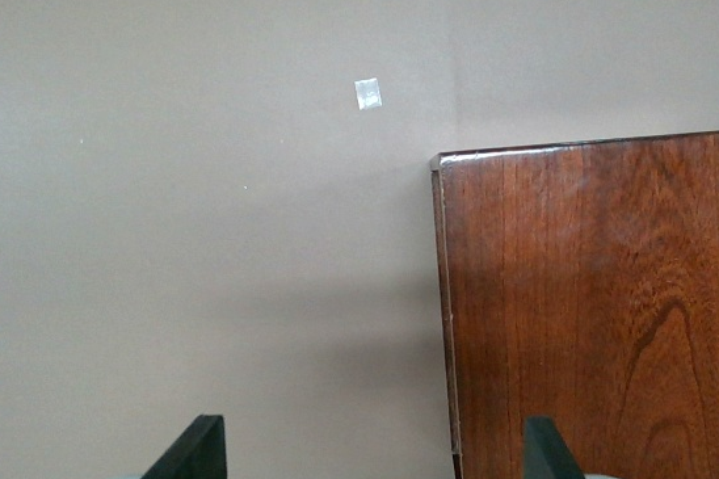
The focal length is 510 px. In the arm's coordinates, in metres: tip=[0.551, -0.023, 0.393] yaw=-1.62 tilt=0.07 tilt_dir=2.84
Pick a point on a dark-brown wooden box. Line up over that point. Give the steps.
Dark-brown wooden box: pixel (627, 280)
Where the gripper would land: (402, 243)
Gap right in the image: about 0.159 m
Gap up in the image: about 0.005 m (measured parallel to the ground, though from here the point appears below the landing spot)
Image right, in the arm's axes = (cos(yaw), sin(yaw)) = (cos(-1.62), sin(-1.62)) = (-0.049, -0.999)
Image up, in the arm's axes = (-sin(yaw), cos(yaw)) = (0.999, -0.049)
Move = gap right * image right + gap up * image up = 0.159 * (-0.049, -0.999) + 0.005 * (0.999, -0.049) = (-0.003, -0.159) m
New position = tip + move = (0.551, -0.023) + (-0.003, -0.159) = (0.548, -0.182) m
Length of the move = sqrt((-0.003)^2 + (-0.159)^2) = 0.159 m
Already lined up (within 0.02 m)? 0.159 >= 0.02, so no
